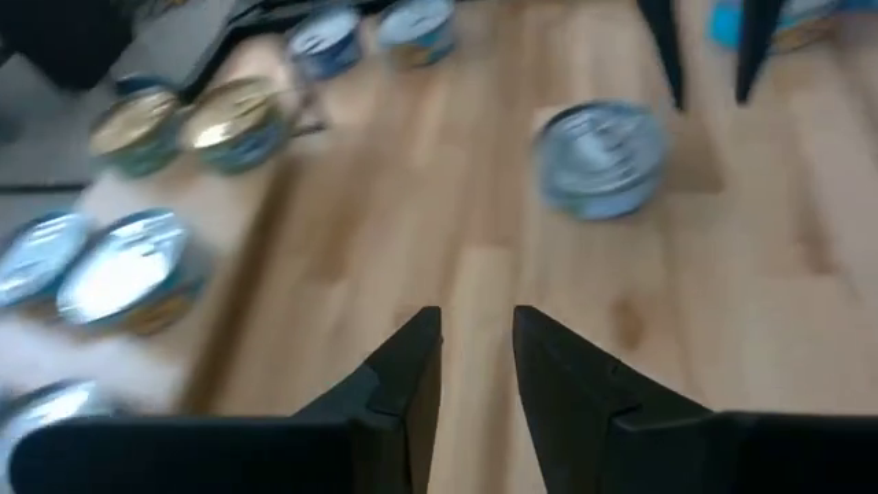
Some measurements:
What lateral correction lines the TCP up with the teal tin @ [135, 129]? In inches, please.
left: 10.8 inches

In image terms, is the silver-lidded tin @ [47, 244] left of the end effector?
yes

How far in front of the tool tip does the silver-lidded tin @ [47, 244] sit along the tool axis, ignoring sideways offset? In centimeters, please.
20.4 centimeters

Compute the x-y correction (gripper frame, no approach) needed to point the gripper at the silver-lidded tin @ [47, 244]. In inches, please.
left: 11.7 inches, then down: 1.9 inches

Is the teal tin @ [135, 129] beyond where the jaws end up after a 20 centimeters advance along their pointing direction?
yes

